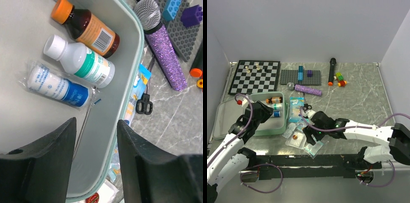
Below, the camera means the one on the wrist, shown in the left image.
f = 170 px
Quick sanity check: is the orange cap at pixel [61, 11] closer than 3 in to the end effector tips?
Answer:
no
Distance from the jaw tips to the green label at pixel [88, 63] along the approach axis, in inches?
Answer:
4.0 in
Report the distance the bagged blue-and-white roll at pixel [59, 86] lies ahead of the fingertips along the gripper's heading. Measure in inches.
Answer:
2.8 in
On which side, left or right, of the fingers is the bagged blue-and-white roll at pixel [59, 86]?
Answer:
left
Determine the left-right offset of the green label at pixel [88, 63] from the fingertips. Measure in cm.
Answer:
1.5 cm left
